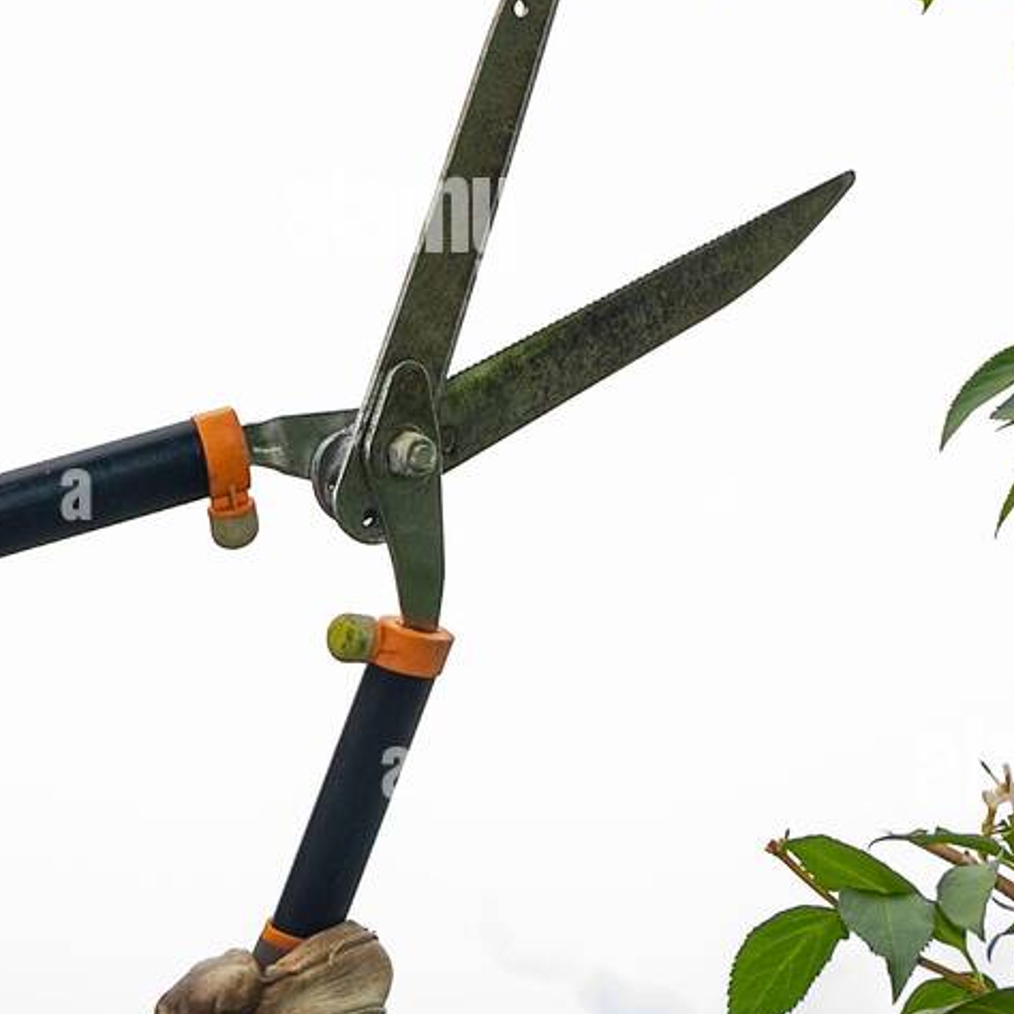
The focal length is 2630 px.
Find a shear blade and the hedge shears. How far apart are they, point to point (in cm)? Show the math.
Shear blade: pixel (621, 326), depth: about 101.4 cm
Hedge shears: pixel (364, 443), depth: about 99.4 cm
Gap across the image: about 10.8 cm
Depth gap = 101.4 - 99.4 = 2.0 cm
Straight-line distance = sqrt(gap across the image^2 + depth gap^2) = sqrt(10.8^2 + 2.0^2) = 11.0 cm
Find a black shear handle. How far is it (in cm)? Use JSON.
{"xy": [50, 501], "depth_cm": 98.8}
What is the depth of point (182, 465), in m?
1.00
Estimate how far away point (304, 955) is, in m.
1.00
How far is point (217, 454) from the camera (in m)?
1.01
